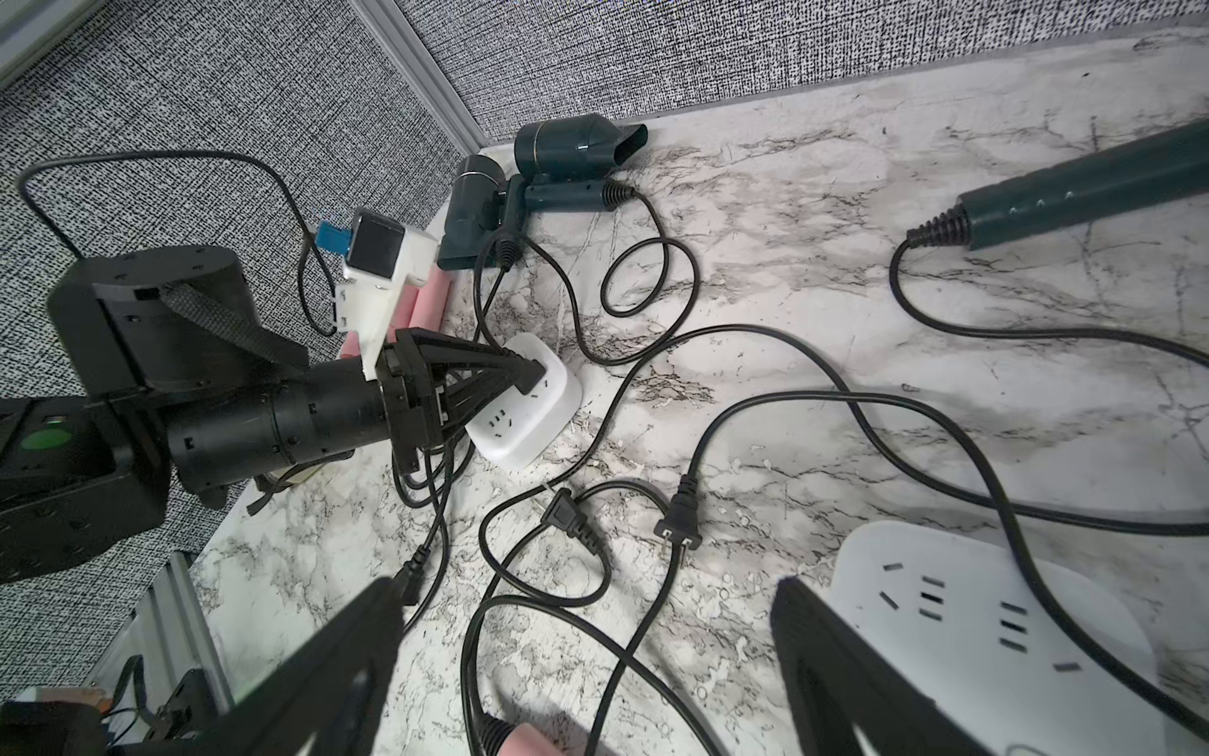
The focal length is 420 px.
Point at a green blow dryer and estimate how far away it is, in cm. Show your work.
Location: (1030, 198)
Edges: (1052, 167), (1070, 225)
Apparent size = √((1070 − 1052)² + (225 − 167)²) = 61 px
Actual size ≈ 3.3 cm
Depth = focal length × actual size ÷ apparent size = 420 × 3.3 ÷ 61 = 22.7 cm
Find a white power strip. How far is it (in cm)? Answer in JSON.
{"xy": [518, 423], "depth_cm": 32.7}
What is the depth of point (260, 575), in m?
0.462
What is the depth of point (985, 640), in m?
0.169
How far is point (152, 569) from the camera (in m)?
0.562
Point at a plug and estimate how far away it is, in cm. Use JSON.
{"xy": [677, 523], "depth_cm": 25.6}
